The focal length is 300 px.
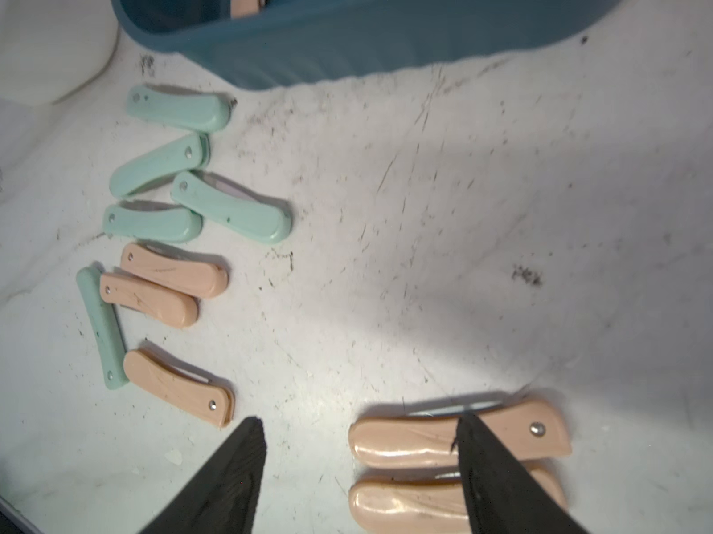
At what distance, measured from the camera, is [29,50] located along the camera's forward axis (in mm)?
209

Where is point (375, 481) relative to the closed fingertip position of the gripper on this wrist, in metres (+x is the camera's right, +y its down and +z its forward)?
(0.009, 0.053, 0.060)

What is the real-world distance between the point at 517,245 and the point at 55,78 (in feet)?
1.153

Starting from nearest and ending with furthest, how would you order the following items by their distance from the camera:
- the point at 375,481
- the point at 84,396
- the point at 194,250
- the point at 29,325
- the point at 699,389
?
the point at 699,389 → the point at 375,481 → the point at 194,250 → the point at 84,396 → the point at 29,325

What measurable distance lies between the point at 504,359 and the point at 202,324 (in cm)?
18.9

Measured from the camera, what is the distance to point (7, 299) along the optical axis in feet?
1.022

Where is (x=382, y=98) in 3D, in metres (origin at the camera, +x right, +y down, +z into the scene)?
(0.014, -0.085, 0.162)

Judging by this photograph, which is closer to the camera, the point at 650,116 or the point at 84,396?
the point at 650,116

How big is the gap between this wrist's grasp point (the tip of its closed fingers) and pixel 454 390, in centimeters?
7.0

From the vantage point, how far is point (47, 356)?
0.283 meters

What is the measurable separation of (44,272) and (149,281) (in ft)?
0.523

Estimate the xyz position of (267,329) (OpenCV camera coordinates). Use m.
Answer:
(-0.056, 0.036, 0.189)

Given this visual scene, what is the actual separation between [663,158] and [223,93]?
23.9 cm

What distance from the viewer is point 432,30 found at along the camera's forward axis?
4.90 inches

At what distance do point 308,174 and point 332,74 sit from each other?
0.052m

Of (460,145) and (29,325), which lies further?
(29,325)

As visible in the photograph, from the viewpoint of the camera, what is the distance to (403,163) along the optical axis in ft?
0.516

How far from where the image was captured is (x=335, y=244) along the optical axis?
0.172 meters

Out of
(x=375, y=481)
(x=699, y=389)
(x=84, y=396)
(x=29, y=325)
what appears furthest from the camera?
(x=29, y=325)

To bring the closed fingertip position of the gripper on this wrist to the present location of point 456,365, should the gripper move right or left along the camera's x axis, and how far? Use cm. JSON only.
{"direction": "right", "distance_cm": 4.8}

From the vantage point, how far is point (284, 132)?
7.26 inches

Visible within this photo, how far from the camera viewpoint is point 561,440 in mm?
127

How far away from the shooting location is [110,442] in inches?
9.72

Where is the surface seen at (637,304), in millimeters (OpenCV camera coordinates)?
(114, 14, 122)

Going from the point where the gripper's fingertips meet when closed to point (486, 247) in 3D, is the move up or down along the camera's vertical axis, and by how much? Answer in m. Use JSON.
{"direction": "up", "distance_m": 0.058}

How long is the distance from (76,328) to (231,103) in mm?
234

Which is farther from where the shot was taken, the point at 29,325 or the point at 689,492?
the point at 29,325
